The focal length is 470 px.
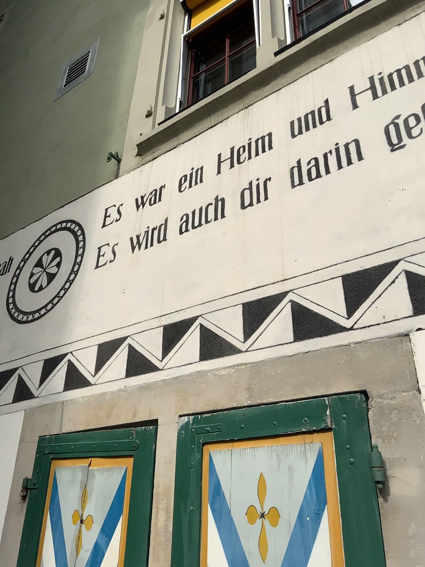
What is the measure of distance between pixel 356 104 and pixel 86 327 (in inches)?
62.5

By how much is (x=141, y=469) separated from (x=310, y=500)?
26.8 inches

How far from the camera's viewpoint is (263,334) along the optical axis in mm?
1725

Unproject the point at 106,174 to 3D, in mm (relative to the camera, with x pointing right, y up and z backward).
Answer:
(-644, 627, -2889)

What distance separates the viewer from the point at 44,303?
2676mm

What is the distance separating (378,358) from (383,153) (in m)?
0.76

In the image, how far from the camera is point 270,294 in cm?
177

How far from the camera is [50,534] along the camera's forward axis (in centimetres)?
191

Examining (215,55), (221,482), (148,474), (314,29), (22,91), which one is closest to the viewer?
(221,482)

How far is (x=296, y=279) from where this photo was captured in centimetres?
173

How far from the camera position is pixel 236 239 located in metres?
1.99

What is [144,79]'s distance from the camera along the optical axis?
3.06 m

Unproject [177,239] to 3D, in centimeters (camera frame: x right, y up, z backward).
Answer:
(-16, 18, -222)

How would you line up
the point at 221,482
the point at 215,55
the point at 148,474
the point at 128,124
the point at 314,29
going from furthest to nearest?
the point at 215,55 > the point at 128,124 > the point at 314,29 > the point at 148,474 > the point at 221,482

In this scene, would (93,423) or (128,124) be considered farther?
(128,124)

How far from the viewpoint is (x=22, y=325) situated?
270 centimetres

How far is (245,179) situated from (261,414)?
3.40 feet

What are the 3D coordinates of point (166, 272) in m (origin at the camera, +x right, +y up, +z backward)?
(-0.21, 0.02, -2.17)

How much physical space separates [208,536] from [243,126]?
5.74 feet

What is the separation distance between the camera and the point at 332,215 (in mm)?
1754

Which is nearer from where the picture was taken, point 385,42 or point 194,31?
point 385,42

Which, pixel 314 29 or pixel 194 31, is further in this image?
pixel 194 31

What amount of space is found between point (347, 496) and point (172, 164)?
5.92 ft
